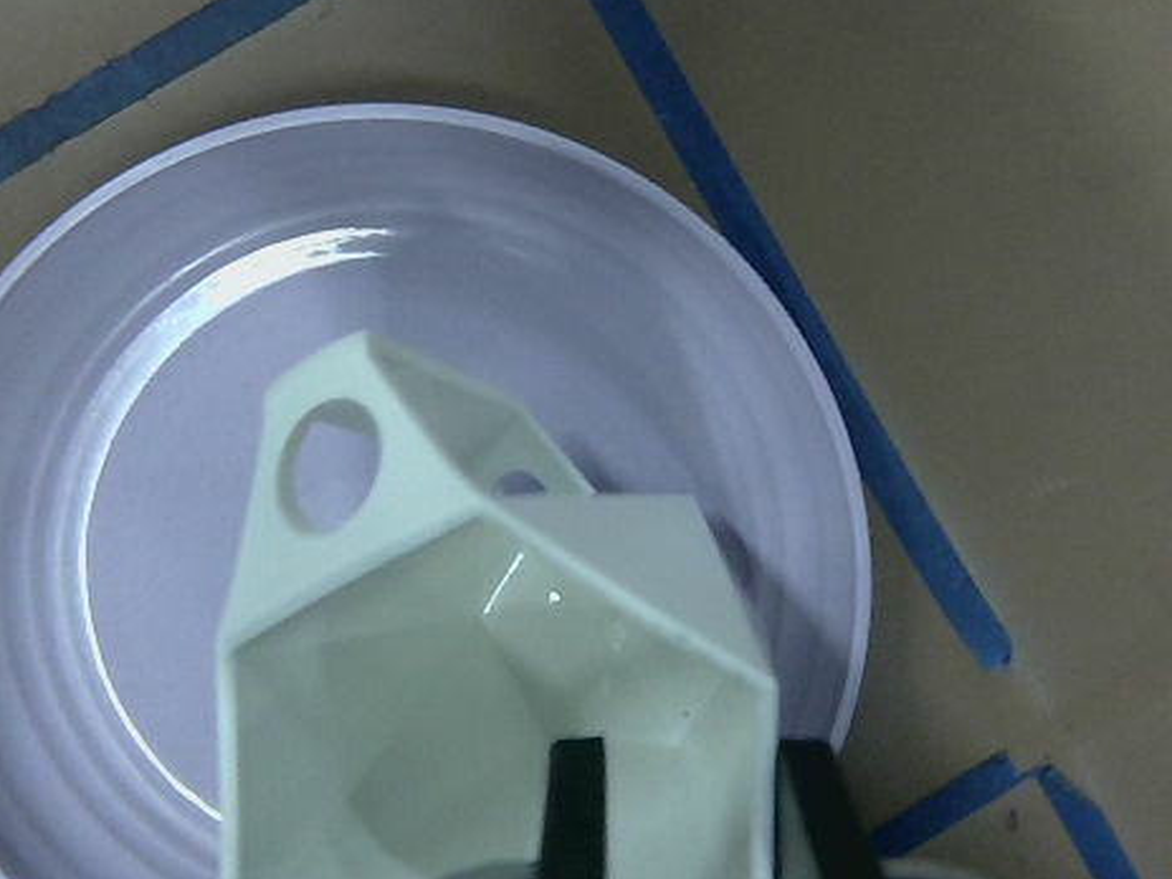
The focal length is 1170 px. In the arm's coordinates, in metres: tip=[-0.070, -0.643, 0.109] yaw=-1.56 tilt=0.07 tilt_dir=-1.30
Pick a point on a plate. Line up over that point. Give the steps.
Plate: pixel (74, 482)
Where the gripper would land: (690, 765)
Offset right in the image ≈ -0.120 m
Offset up in the image ≈ 0.029 m
Image right, in the arm's axes = (cos(yaw), sin(yaw)) = (cos(-1.56), sin(-1.56)) = (0.011, -1.000)
Image up, in the arm's axes = (-sin(yaw), cos(yaw)) = (1.000, 0.011)
Move = offset right × image right + offset up × image up = -0.120 × (0.011, -1.000) + 0.029 × (1.000, 0.011) = (0.028, 0.120) m
New position = tip + move = (-0.070, -0.643) + (0.028, 0.120) = (-0.042, -0.523) m
Length of the move = √(0.028² + 0.120²) = 0.123 m
Lined up already (within 0.02 m)? 0.123 ≥ 0.02, so no
